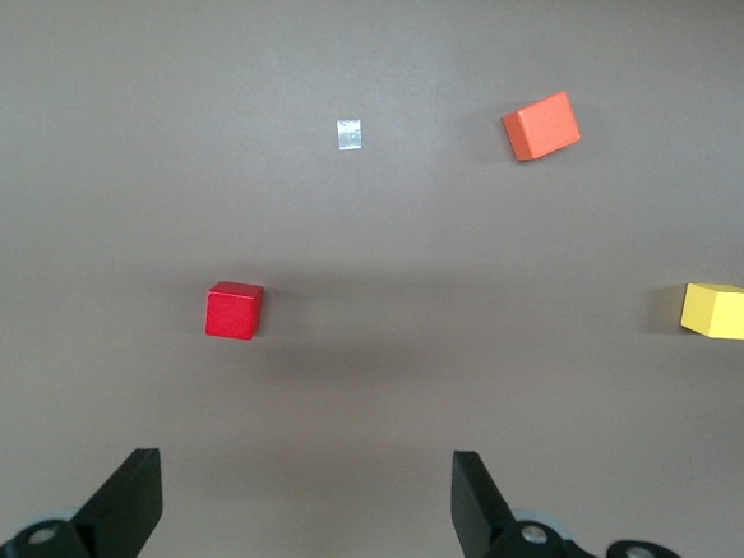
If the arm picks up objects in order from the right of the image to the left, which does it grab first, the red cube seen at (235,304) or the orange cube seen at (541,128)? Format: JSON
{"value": "the orange cube"}
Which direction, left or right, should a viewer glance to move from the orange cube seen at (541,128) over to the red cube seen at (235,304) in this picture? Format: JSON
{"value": "left"}
